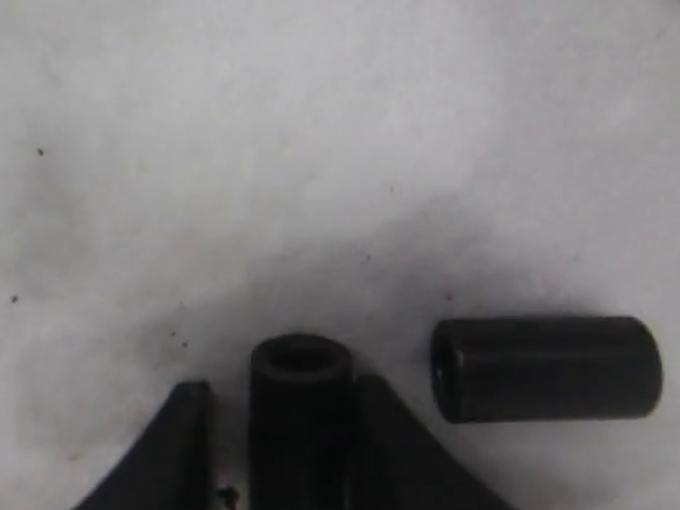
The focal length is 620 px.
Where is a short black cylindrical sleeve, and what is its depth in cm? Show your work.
Pixel: (300, 451)
Opposite edges: (247, 442), (350, 446)
Span in pixels = sqrt((350 - 247)^2 + (446 - 442)^2) = 103 px
True span ≈ 1.8 cm
Depth = focal length * true span / span in pixels = 620 * 1.8 / 103 = 10.8 cm
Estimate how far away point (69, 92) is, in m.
0.101
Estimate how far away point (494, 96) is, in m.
0.105
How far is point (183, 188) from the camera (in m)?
0.106
